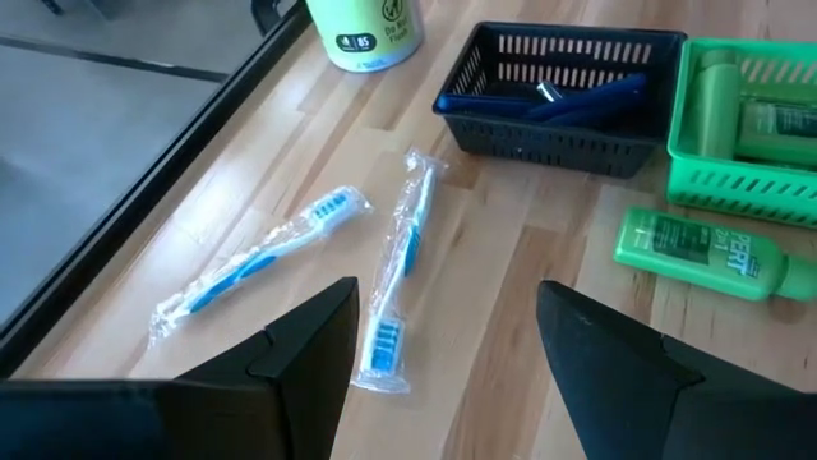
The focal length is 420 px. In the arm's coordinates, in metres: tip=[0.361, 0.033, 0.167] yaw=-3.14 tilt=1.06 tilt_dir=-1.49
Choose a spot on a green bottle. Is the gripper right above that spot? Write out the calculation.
Green bottle: pixel (730, 261)
Where the gripper would land: (469, 449)
Gap right in the image ≈ 0.157 m
Gap up in the image ≈ 0.082 m
Image right, in the arm's axes = (cos(yaw), sin(yaw)) = (cos(-3.14), sin(-3.14)) = (-1.000, -0.002)
Image up, in the arm's axes = (-sin(yaw), cos(yaw)) = (0.002, -1.000)
Move = gap right × image right + gap up × image up = 0.157 × (-1.000, -0.002) + 0.082 × (0.002, -1.000) = (-0.157, -0.082) m
Target = tip + move = (0.361, 0.033) + (-0.157, -0.082) = (0.204, -0.049) m
Distance to move = √((-0.157)² + (-0.082)²) = 0.177 m
Lined up (within 0.02 m)? 0.177 ≥ 0.02, so no
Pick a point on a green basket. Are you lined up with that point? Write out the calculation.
Green basket: pixel (735, 187)
Where the gripper would land: (469, 449)
Gap right in the image ≈ 0.171 m
Gap up in the image ≈ 0.122 m
Image right, in the arm's axes = (cos(yaw), sin(yaw)) = (cos(-3.14), sin(-3.14)) = (-1.000, -0.002)
Image up, in the arm's axes = (-sin(yaw), cos(yaw)) = (0.002, -1.000)
Move = gap right × image right + gap up × image up = 0.171 × (-1.000, -0.002) + 0.122 × (0.002, -1.000) = (-0.171, -0.122) m
Target = tip + move = (0.361, 0.033) + (-0.171, -0.122) = (0.190, -0.089) m
Distance to move = √((-0.171)² + (-0.122)²) = 0.210 m
Lined up (within 0.02 m)? 0.210 ≥ 0.02, so no
